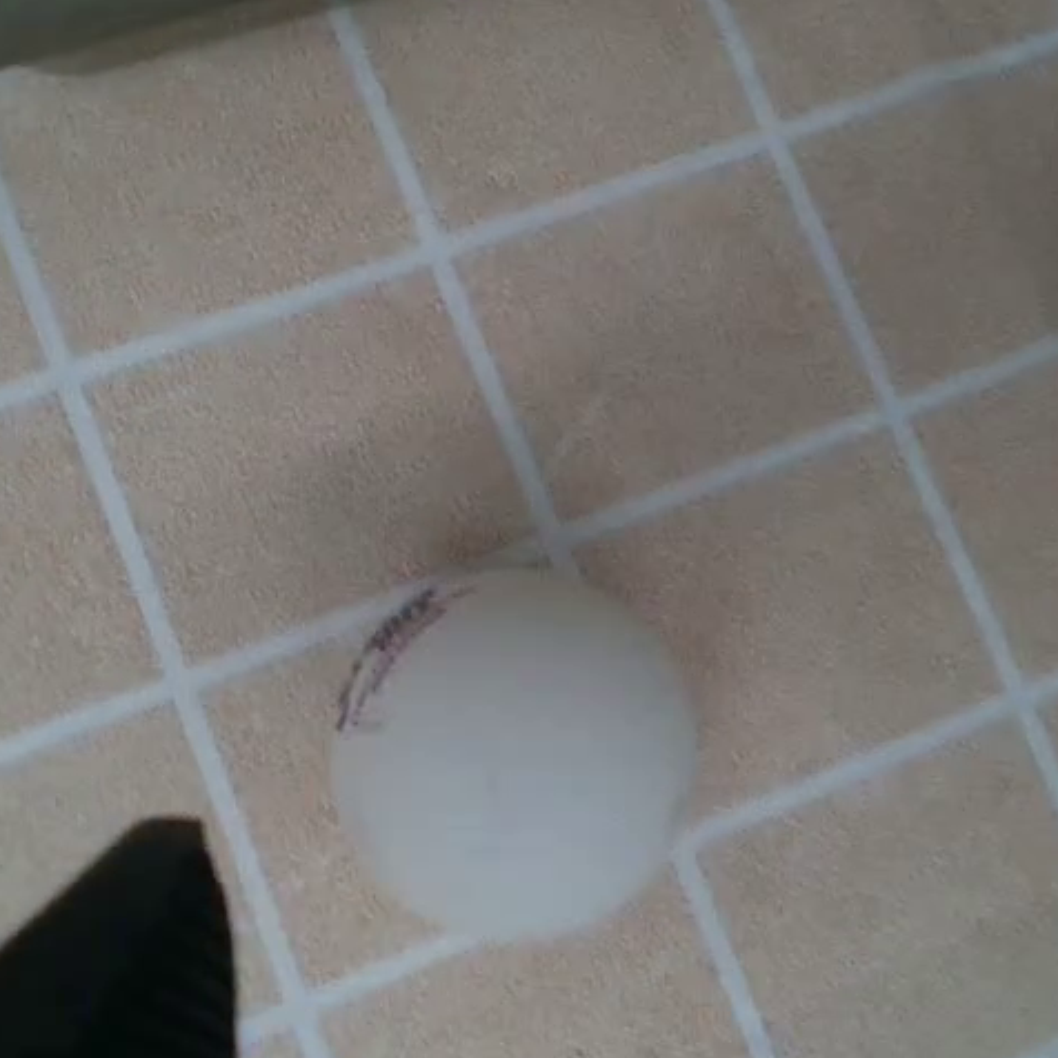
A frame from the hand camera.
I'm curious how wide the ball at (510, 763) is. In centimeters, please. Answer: 3.8
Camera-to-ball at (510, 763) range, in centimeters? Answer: 20.2
